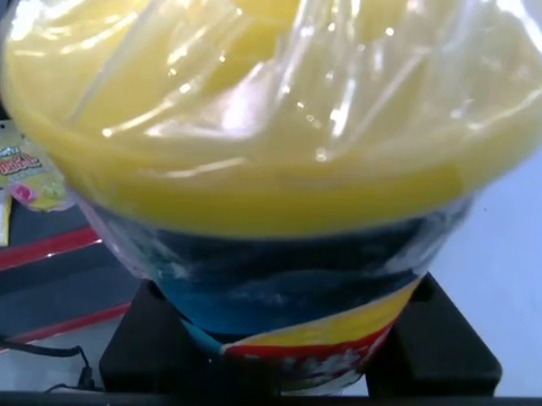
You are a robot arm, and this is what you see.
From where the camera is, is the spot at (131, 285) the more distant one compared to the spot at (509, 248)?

No

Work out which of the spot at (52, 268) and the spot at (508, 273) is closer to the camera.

The spot at (52, 268)

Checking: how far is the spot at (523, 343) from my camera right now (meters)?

1.24 metres

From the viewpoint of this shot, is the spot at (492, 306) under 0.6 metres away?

No

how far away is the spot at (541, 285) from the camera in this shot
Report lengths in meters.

1.33 metres

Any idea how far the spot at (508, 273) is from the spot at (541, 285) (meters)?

0.11 metres

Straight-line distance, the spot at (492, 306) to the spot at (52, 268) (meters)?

1.40 metres

